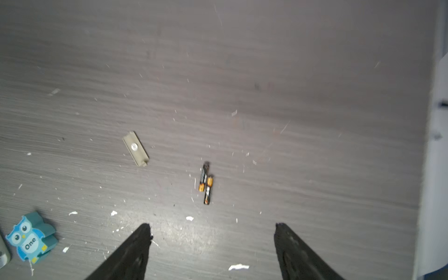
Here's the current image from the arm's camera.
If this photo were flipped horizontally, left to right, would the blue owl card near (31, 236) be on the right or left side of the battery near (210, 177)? Right.
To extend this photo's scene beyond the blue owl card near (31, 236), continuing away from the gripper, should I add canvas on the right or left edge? Left.
